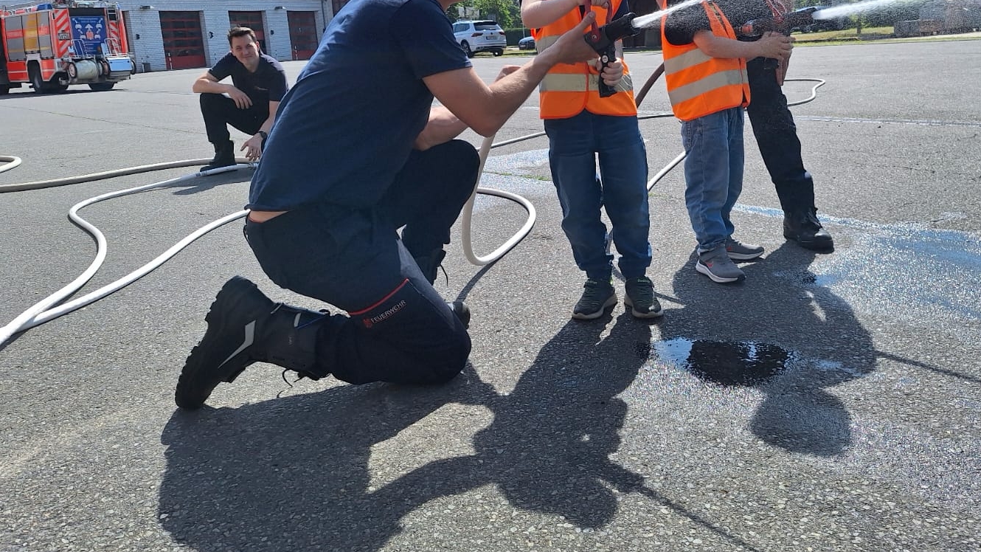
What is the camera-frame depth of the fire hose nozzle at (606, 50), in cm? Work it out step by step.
Edge pixels: (611, 20), (611, 96)
Physical span parallel to the image plane ≈ 26.8 cm
Span in the image = 96 - 20 = 76 px
Focal length ≈ 790 px
Distance = focal length · physical span / span in the image = 790 · 26.8 / 76 = 278.6 cm
